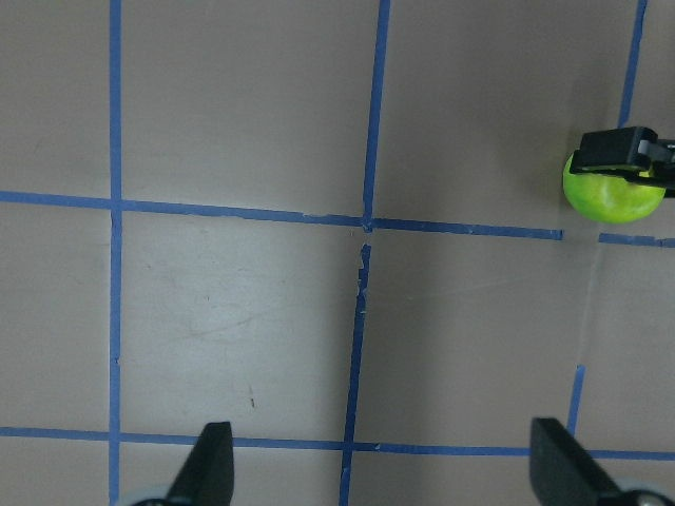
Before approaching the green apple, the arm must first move 8.5 inches to the right and 3.0 inches up.
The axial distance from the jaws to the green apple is 10.9 inches.
